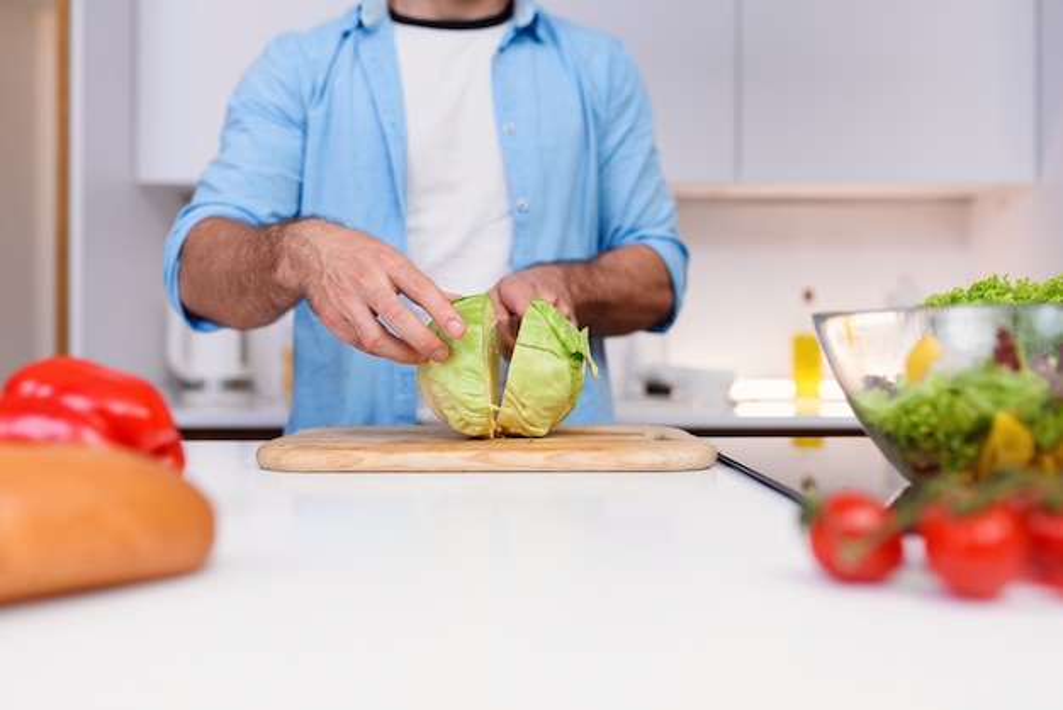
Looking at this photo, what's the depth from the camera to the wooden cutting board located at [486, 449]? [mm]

1384

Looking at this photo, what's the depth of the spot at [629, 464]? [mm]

1381

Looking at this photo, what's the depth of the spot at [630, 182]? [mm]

1975

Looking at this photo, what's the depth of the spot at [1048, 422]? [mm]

1062

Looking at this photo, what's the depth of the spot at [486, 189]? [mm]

1946

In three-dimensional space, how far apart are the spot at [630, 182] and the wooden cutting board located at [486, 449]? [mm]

664

